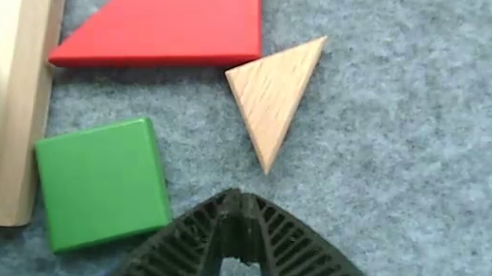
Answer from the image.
From the image, the width of the green square is estimated at 3.6cm.
